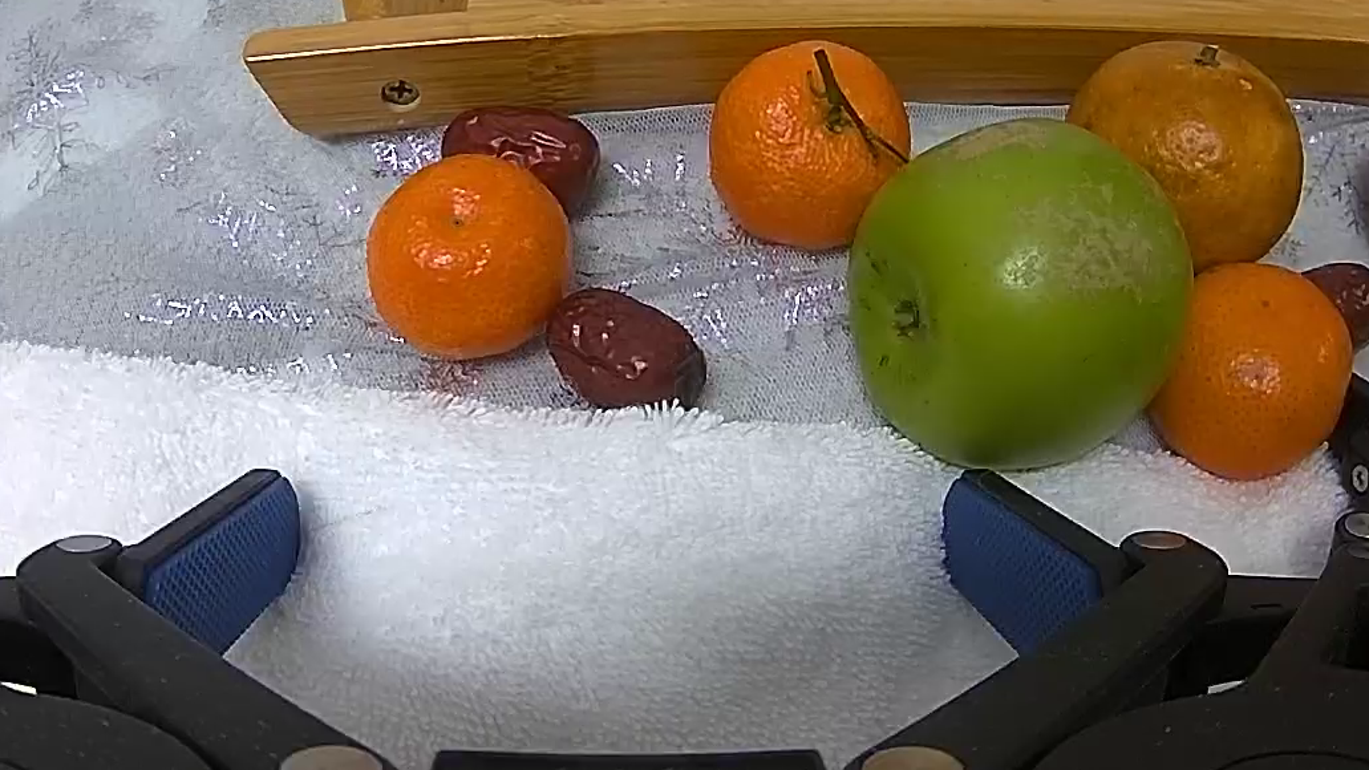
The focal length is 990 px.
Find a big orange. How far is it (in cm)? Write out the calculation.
Position in the image: (473, 243)
Endpoints: (367, 256), (571, 256)
Size in the image = 571 - 367 = 204 px
Real size ≈ 3.6 cm
Distance from the camera = focal length · real size / size in the image = 990 · 3.6 / 204 = 17.5 cm
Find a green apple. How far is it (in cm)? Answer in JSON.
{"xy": [1019, 267], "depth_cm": 13.8}
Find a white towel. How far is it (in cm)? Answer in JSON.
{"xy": [502, 579], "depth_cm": 13.8}
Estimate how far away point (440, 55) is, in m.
0.198
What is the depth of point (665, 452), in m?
0.150
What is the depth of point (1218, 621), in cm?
8.0
